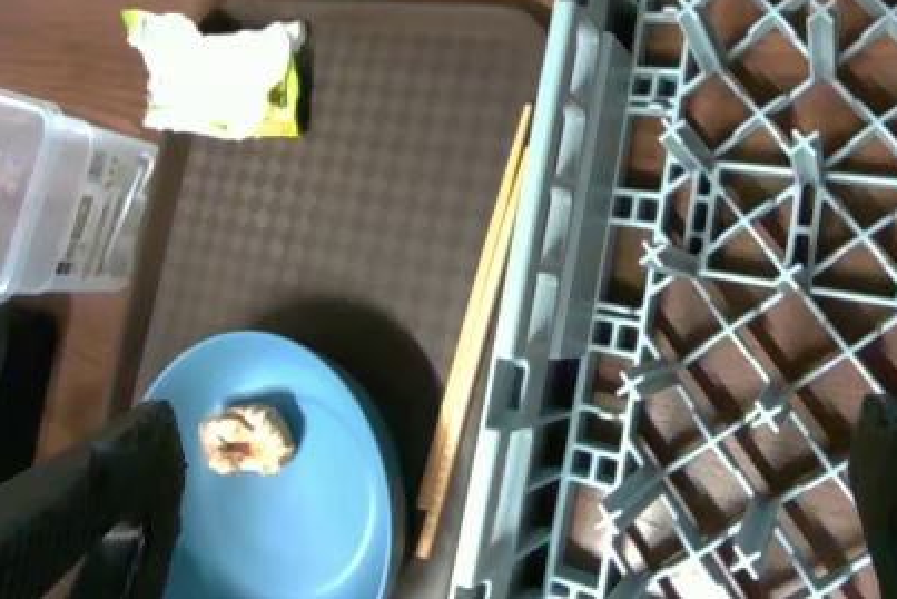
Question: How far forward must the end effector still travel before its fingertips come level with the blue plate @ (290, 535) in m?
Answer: 0.244 meters

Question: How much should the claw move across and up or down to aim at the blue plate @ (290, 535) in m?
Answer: 0.145 meters to the left, then 0.303 meters down

